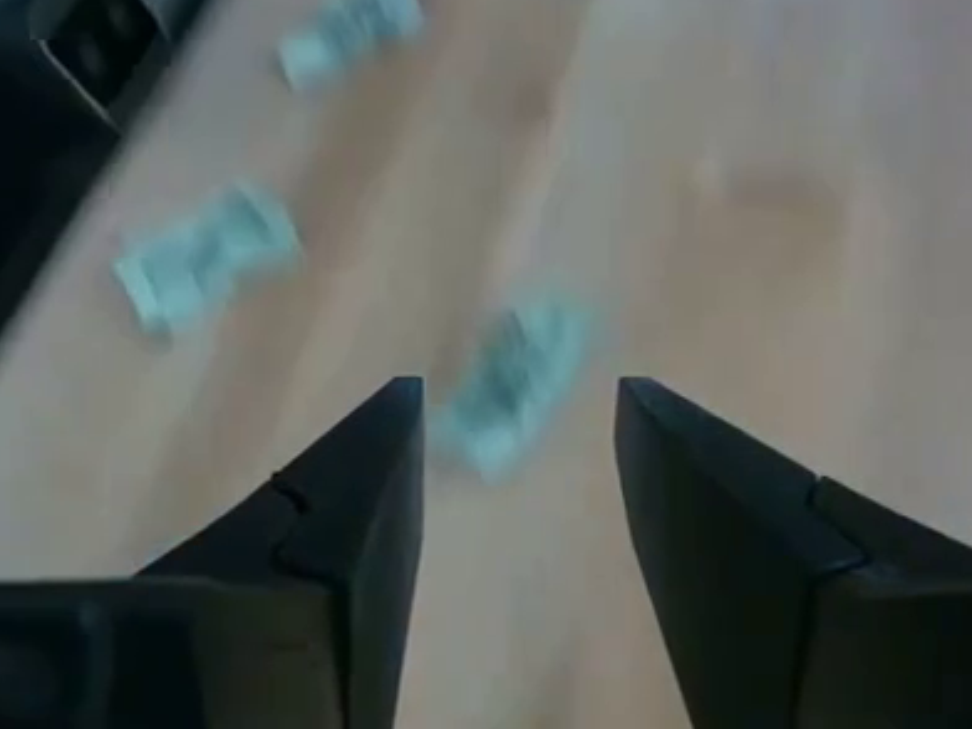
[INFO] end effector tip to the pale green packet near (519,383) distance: 9.5 cm
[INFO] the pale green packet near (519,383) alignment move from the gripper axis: 0.4 cm to the right, 3.9 cm down
